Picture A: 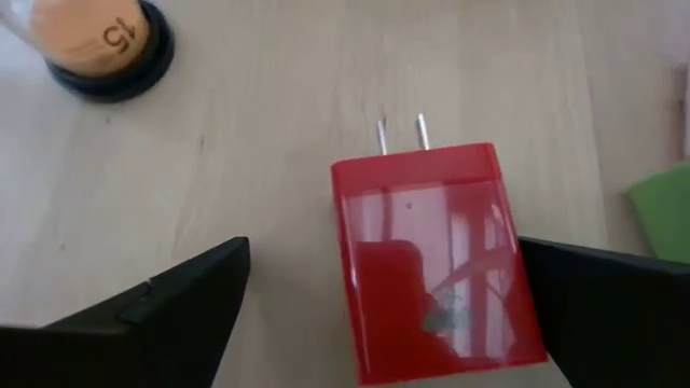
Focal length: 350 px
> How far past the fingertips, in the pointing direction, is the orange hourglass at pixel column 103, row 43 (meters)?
0.028 meters.
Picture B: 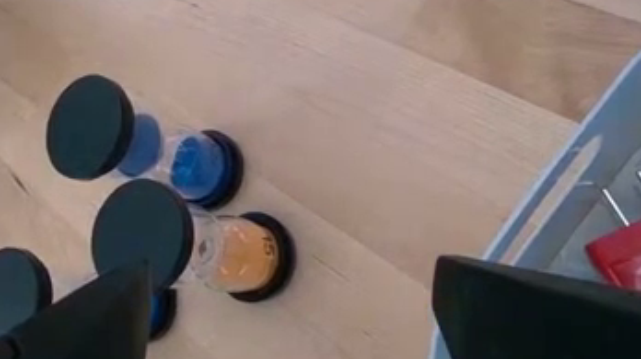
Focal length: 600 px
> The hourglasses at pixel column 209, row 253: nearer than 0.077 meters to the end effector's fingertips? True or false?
False.
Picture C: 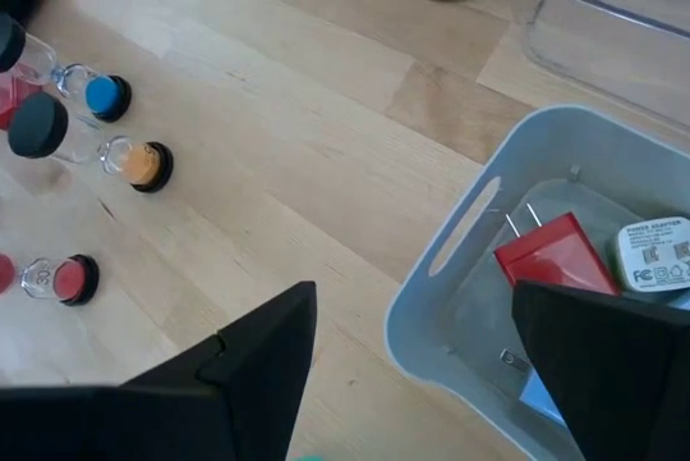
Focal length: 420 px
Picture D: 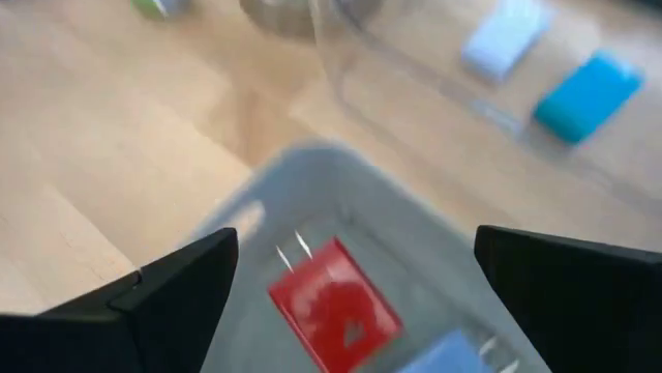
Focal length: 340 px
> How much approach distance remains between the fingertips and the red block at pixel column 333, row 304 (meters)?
0.037 meters.
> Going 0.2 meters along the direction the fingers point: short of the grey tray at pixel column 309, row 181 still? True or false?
False.
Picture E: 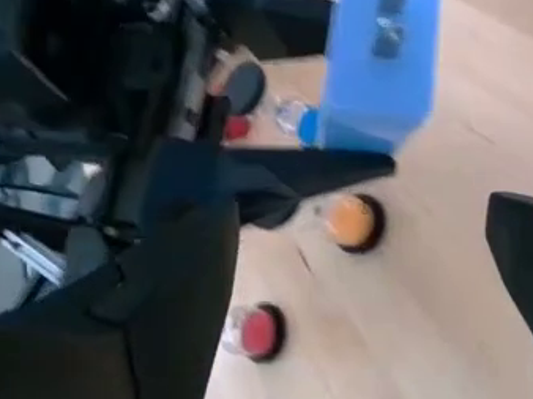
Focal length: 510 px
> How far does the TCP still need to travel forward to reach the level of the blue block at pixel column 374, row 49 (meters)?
0.036 meters.
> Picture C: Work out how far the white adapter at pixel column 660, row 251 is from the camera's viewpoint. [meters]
0.187 meters.
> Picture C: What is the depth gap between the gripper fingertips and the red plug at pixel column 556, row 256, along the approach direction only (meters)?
0.098 meters.
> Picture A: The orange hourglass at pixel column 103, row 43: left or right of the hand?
Left.
